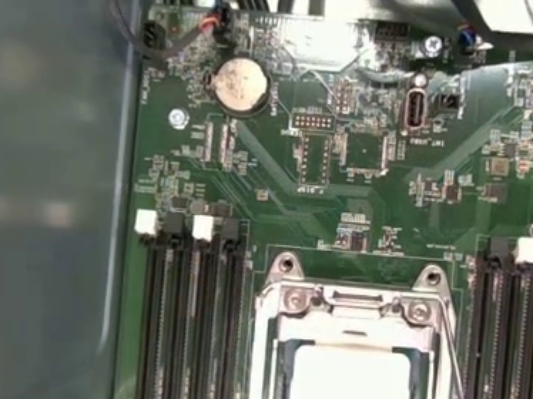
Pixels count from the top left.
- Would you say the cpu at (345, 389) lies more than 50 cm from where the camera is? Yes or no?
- No.
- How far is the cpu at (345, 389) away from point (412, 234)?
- Approx. 6.3 cm.
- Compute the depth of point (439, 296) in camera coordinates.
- Approx. 20.4 cm.
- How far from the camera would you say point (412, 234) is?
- Approx. 21.0 cm.
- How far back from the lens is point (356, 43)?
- Approx. 21.5 cm.
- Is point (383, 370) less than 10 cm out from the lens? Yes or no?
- No.
